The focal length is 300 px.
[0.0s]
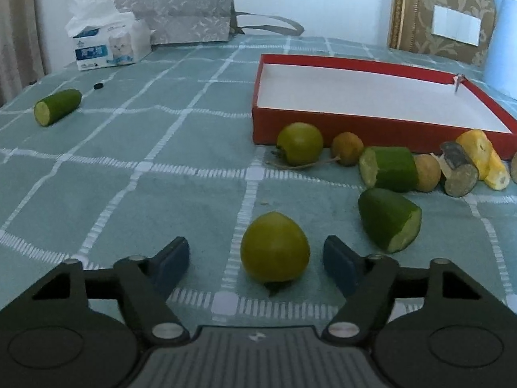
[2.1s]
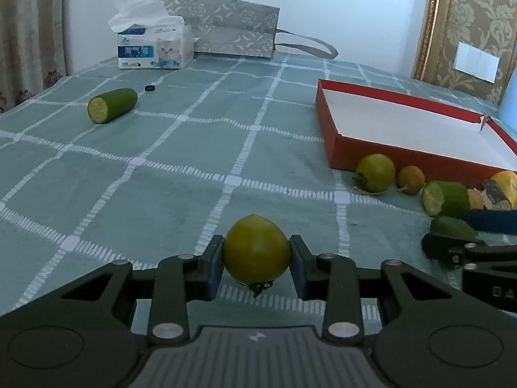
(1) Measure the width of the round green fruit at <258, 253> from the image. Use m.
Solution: 0.032
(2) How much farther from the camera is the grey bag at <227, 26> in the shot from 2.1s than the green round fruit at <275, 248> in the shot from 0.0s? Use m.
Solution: 0.451
